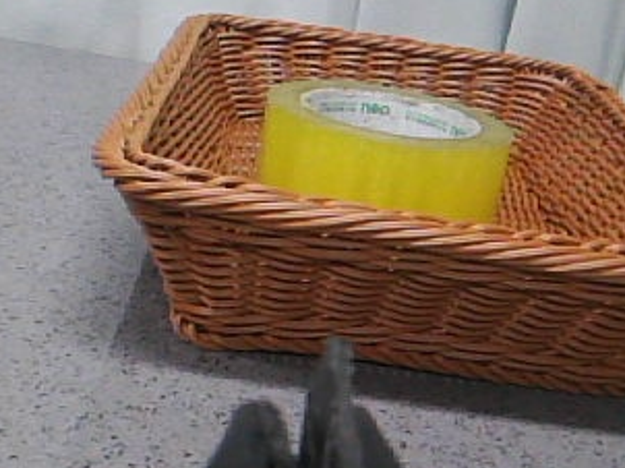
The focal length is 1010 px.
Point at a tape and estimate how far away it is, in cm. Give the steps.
Pixel: (359, 141)
Opposite edges: (264, 127), (506, 166)
Size in pixels = sqrt((506 - 264)**2 + (166 - 127)**2) = 245 px
Real size ~ 10.4 cm
Depth = focal length * real size / size in pixels = 1010 * 10.4 / 245 = 42.9 cm
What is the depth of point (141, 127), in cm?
35.4
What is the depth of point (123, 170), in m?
0.305
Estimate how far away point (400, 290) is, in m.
0.326
